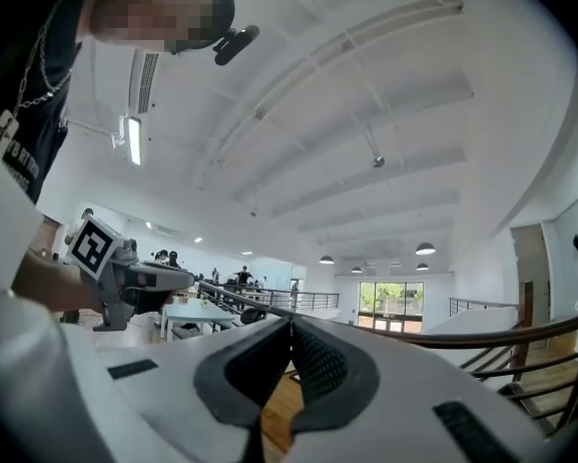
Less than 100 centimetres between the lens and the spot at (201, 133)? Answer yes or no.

No.

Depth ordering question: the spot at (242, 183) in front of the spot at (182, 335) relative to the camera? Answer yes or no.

No.

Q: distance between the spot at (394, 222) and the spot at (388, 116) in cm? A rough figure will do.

374 centimetres.

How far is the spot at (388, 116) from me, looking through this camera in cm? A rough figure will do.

165 centimetres.

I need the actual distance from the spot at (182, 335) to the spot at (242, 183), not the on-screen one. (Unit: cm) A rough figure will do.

359 centimetres.

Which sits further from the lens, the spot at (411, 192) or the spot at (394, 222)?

The spot at (394, 222).

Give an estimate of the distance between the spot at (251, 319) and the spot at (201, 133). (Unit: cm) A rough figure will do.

298 centimetres.

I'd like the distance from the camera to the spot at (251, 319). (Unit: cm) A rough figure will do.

106 centimetres.

